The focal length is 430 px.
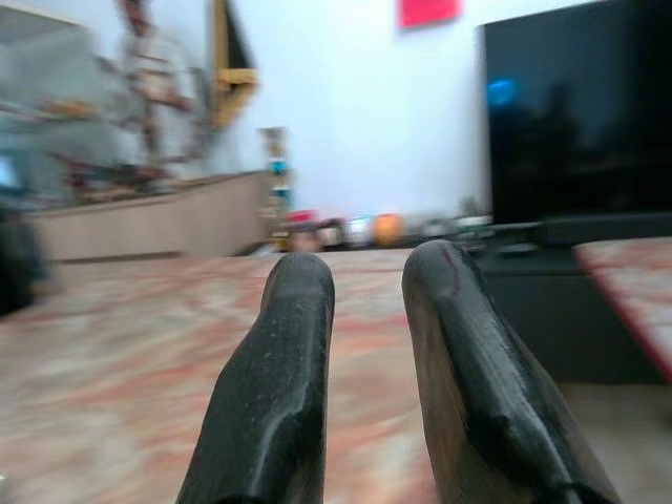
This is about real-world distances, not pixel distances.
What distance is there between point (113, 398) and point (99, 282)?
0.585m

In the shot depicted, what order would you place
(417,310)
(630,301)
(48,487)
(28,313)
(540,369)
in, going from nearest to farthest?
1. (540,369)
2. (417,310)
3. (48,487)
4. (630,301)
5. (28,313)

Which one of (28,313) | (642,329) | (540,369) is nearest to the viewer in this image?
(540,369)

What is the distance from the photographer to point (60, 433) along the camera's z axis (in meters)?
0.443

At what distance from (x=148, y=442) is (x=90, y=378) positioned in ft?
0.633

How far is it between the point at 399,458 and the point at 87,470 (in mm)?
277

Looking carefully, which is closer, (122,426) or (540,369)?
(540,369)

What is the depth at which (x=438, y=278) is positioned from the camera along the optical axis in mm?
85

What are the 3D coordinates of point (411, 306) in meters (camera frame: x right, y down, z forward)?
(0.017, 0.013, 0.096)

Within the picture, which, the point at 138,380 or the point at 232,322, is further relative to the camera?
the point at 232,322

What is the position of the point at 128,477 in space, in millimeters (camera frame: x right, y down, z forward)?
(-181, 198, 368)

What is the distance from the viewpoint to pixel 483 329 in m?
0.066

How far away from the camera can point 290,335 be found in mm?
67

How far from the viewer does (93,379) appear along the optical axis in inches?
21.42

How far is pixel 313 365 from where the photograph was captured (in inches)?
2.46

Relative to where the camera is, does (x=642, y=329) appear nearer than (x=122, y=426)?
No

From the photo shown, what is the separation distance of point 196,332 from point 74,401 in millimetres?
191

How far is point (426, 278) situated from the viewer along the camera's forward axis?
0.088m

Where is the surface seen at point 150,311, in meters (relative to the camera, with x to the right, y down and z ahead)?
(-0.349, 0.118, 0.799)

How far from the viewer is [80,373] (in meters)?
0.566

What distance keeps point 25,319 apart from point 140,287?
211 millimetres

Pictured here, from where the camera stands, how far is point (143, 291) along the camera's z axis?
901 millimetres

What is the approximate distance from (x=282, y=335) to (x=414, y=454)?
1.087 ft
